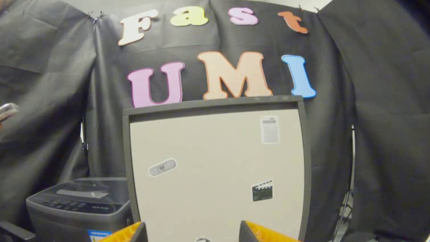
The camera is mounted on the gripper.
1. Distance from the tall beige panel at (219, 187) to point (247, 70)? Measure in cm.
about 62.8 centimetres
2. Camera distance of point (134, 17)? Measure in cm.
about 84.1 centimetres
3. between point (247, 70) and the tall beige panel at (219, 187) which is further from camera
point (247, 70)
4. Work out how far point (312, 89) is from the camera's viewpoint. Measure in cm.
about 71.8 centimetres
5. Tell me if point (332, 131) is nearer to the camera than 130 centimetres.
yes
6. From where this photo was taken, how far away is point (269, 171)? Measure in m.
about 0.224 metres
